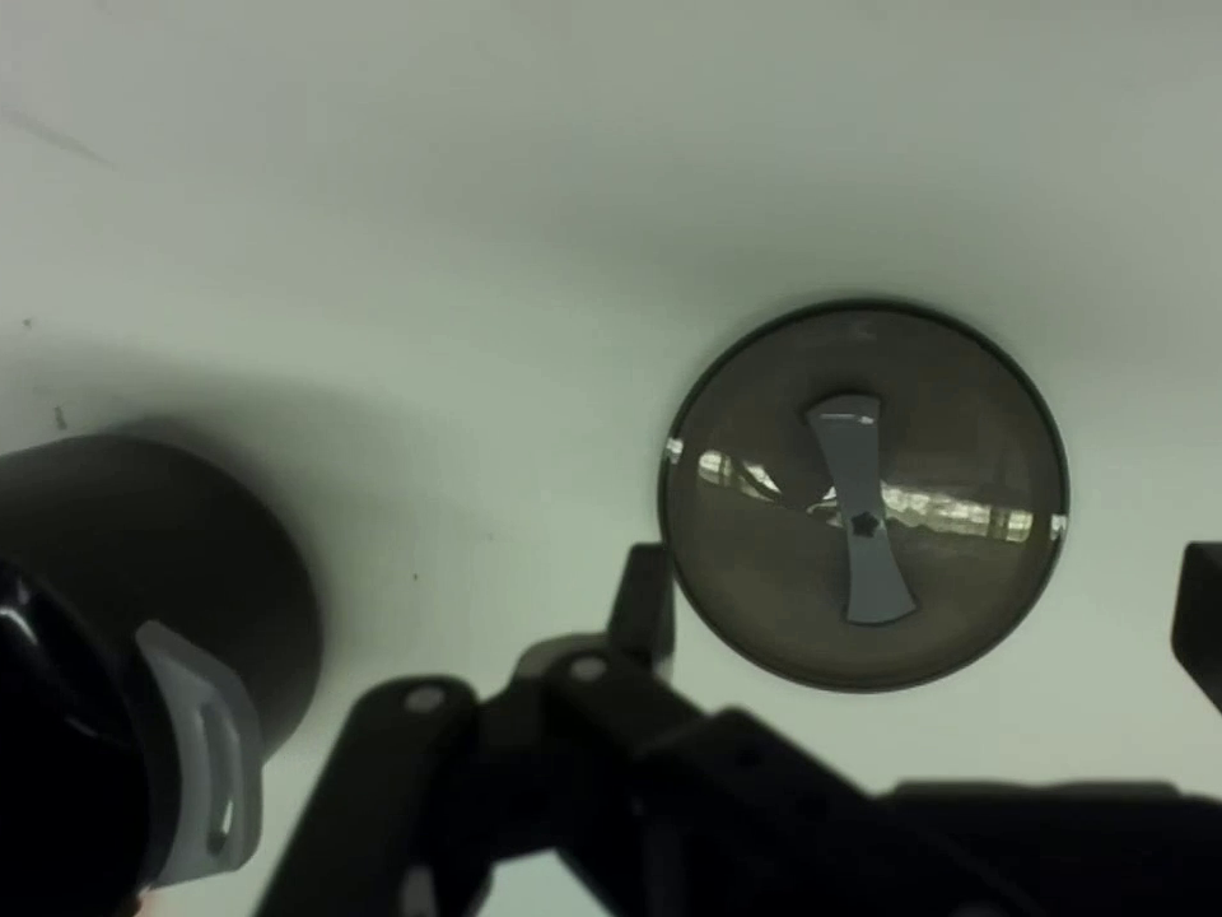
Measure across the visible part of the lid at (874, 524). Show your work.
Actual size ≈ 11.3 cm
Endpoints: (798, 312), (930, 678)
Size in pixels = sqrt((930 - 798)^2 + (678 - 312)^2) = 389 px
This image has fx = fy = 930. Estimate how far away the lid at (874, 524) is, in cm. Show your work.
Depth = focal length * actual size / size in pixels = 930 * 11.3 / 389 = 27.0 cm
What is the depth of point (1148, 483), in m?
0.258
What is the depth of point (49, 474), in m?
0.226
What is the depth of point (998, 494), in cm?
25.8
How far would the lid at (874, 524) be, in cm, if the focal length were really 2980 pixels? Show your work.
Depth = focal length * actual size / size in pixels = 2980 * 11.3 / 389 = 86.6 cm
